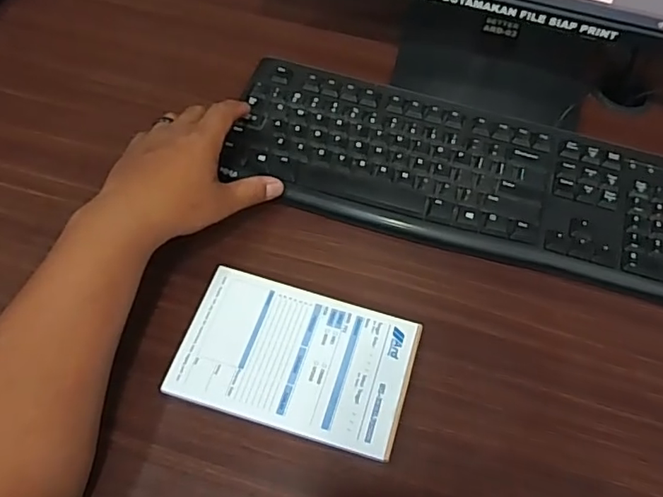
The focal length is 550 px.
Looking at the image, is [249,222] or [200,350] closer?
[200,350]

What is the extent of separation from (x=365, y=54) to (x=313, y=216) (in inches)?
9.01

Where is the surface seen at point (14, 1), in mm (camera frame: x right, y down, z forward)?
(-339, -264, 610)

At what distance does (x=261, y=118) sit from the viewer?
50.8 centimetres

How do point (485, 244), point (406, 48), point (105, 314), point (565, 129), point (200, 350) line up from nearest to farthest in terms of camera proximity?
point (105, 314) < point (200, 350) < point (485, 244) < point (565, 129) < point (406, 48)

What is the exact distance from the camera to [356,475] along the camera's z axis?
0.364m

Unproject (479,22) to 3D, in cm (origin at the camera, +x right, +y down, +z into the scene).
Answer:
(15.4, -23.4, 57.6)

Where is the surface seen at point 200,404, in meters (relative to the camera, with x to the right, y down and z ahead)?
(-0.093, 0.111, 0.388)

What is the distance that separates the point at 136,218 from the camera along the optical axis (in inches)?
14.85

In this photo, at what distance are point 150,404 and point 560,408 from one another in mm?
294

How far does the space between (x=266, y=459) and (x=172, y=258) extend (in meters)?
0.176

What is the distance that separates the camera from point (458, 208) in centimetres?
46.3

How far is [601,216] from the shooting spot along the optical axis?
464 mm

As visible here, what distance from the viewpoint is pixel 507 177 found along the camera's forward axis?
481mm

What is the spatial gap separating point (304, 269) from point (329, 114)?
0.157 meters

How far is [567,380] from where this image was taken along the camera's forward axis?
398 millimetres

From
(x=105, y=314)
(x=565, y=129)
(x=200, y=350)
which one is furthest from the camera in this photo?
(x=565, y=129)

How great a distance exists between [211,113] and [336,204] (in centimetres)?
12.5

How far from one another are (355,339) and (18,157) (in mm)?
342

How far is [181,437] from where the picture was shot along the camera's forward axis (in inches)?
14.98

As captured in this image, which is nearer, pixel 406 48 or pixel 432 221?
pixel 432 221

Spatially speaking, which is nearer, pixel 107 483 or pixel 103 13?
pixel 107 483

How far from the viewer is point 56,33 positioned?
1.927ft
